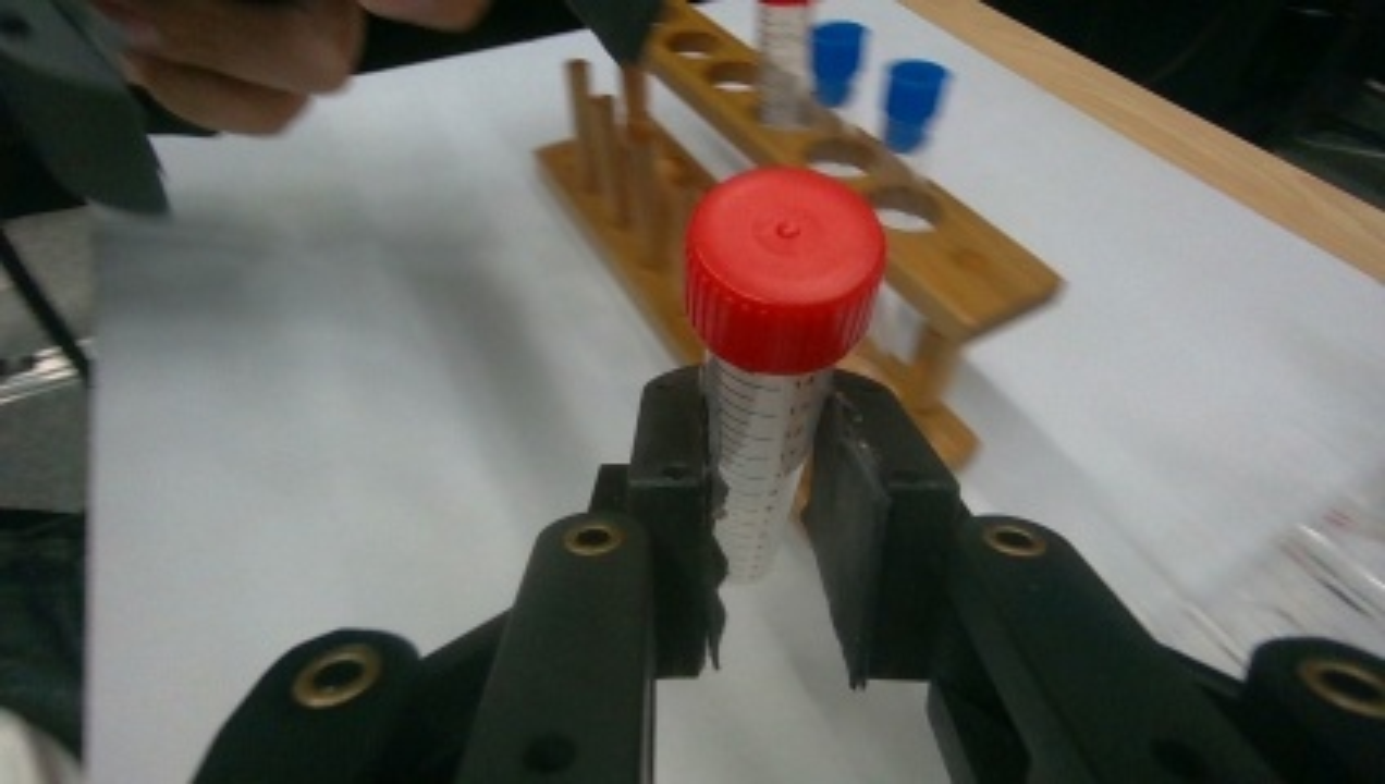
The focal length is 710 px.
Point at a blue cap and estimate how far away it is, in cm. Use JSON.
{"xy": [916, 73], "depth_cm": 18.0}
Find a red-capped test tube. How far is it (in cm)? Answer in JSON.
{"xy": [785, 236], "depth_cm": 6.0}
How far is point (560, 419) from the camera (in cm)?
26.2
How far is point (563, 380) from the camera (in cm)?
27.4
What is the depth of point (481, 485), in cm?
24.3
